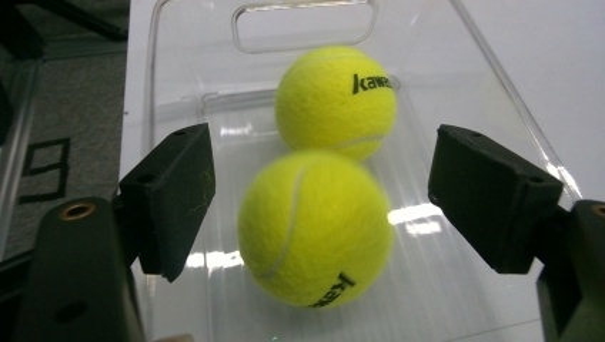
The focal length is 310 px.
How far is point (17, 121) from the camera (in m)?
0.986
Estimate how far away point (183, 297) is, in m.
0.155
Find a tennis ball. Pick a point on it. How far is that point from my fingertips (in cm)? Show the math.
Where the fingertips would meet: at (316, 157), depth ≈ 10.8 cm
Tennis ball: at (334, 96), depth ≈ 14.2 cm
Forward = object depth - fingertip depth = 14.2 - 10.8 = 3.4 cm
Right of the fingertips ≈ 1.0 cm
Down from the fingertips ≈ -3.0 cm
Total distance = √(forward² + right² + down²) = √(3.4² + 1.0² + (-3.0)²) = 4.6 cm
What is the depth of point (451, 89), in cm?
23.5
